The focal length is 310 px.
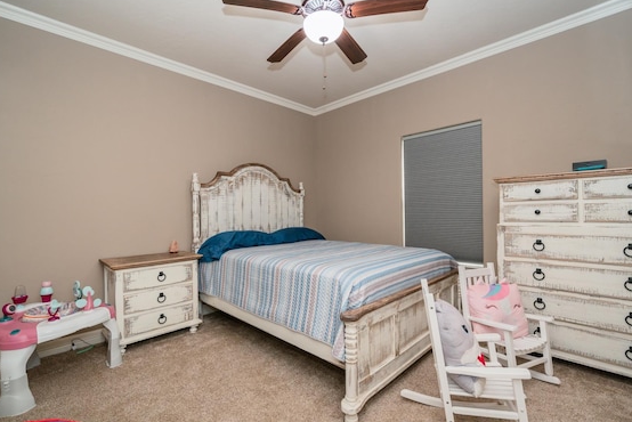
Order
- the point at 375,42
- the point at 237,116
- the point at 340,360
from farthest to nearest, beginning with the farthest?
the point at 237,116 → the point at 375,42 → the point at 340,360

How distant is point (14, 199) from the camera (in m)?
2.43

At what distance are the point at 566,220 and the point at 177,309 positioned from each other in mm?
3305

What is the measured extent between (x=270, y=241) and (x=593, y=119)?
127 inches

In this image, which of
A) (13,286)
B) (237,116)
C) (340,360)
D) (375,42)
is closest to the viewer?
(340,360)

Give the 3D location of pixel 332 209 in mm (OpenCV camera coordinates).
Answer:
(253, -24, 4734)

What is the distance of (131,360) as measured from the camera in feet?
8.08

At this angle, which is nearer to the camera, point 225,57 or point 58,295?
point 58,295

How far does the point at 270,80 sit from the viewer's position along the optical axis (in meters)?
3.81

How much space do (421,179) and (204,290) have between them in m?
2.76

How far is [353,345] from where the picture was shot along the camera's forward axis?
1.74 m

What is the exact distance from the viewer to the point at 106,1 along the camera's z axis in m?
2.35

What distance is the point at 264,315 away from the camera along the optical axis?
2.43 m

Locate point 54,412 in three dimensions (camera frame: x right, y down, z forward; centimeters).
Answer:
(-157, 121, 184)

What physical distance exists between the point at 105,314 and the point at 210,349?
88 centimetres

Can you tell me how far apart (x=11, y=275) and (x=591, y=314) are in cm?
435

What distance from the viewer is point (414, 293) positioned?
225cm

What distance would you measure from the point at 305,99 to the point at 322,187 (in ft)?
4.36

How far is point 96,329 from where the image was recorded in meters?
2.82

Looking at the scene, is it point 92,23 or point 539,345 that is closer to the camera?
point 539,345

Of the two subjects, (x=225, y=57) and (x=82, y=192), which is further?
(x=225, y=57)

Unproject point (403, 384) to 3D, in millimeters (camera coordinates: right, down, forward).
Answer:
(601, 1200, 2135)
